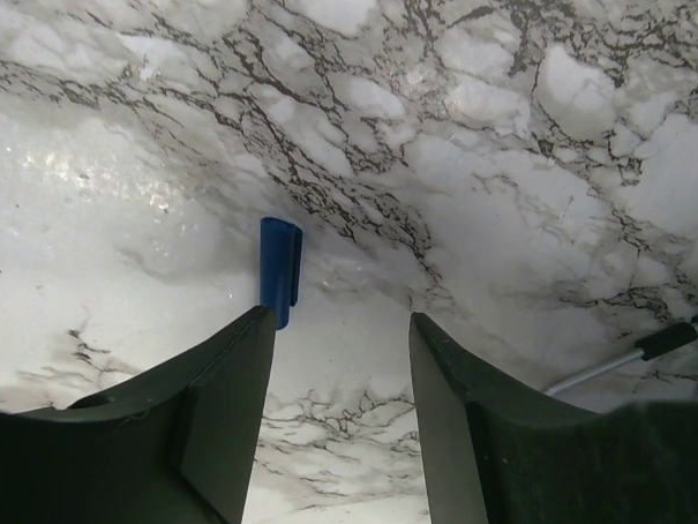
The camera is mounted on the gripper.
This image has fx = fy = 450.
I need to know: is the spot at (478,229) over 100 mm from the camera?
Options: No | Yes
Yes
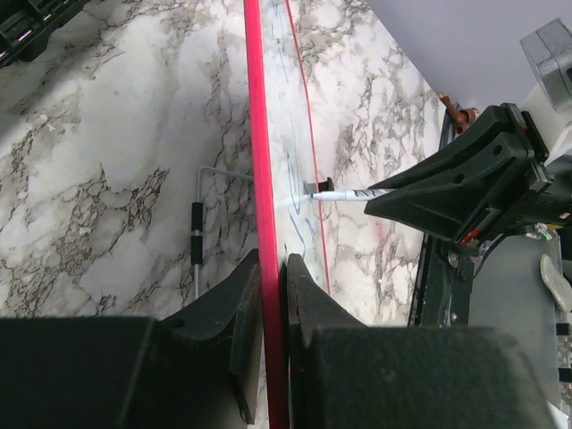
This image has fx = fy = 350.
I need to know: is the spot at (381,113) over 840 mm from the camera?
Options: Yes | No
No
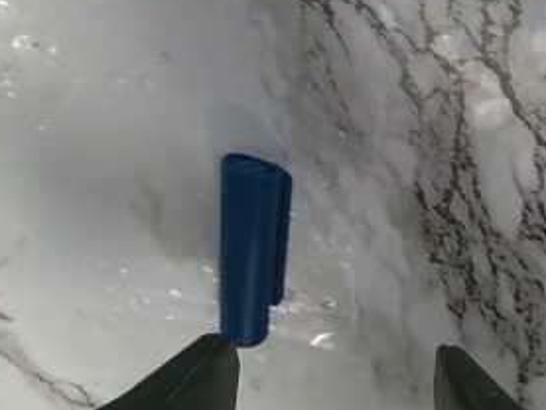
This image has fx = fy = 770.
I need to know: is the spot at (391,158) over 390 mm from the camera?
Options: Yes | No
No
